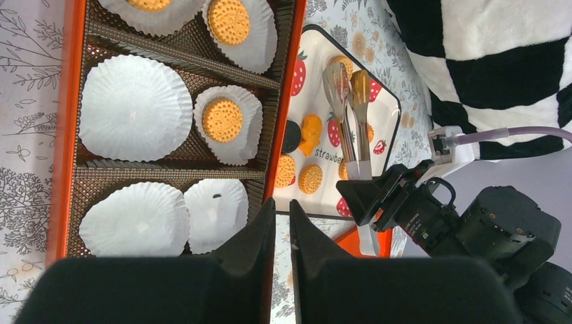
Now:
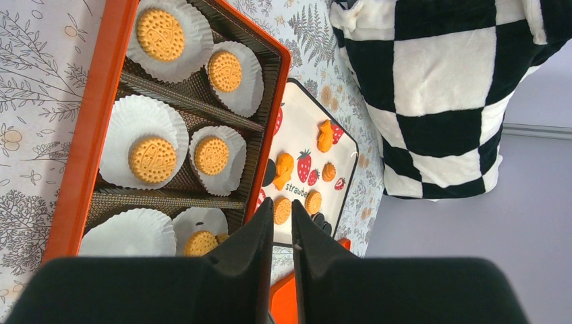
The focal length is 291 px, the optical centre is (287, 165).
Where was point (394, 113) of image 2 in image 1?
[443, 58]
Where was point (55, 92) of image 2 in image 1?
[28, 55]
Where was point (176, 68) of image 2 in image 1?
[168, 19]
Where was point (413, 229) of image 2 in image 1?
[468, 195]
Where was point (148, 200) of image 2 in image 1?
[153, 173]
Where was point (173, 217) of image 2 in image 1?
[184, 191]
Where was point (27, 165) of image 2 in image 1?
[12, 140]
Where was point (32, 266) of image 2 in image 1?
[38, 245]
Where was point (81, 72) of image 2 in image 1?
[55, 30]
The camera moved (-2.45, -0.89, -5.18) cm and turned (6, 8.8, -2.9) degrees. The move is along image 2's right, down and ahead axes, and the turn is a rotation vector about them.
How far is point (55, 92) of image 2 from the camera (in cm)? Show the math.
In image 1: (28, 55)
Lens distortion: small
With the camera's turn undone = (28, 55) rotated by (-6, -8.8, 2.9) degrees = (-46, 58)
Shift in x = -46 - 55 = -101 px
Pixels from centre = -46 - 287 = -333 px
Depth = (focal length * move right - pixels from centre * move ahead) / shift = (291 * (-2.45) - (-333) * (-5.18)) / (-101) = (-712.95 - 1724.94) / (-101) = -2437.89 / (-101) = 24.1 cm
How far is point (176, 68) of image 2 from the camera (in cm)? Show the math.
In image 1: (168, 19)
Lens distortion: small
With the camera's turn undone = (168, 19) rotated by (-6, -8.8, 2.9) degrees = (127, 39)
Shift in x = 127 - 176 = -49 px
Pixels from centre = 127 - 287 = -160 px
Depth = (focal length * move right - pixels from centre * move ahead) / shift = (291 * (-2.45) - (-160) * (-5.18)) / (-49) = (-712.95 - 828.8) / (-49) = -1541.75 / (-49) = 31.5 cm
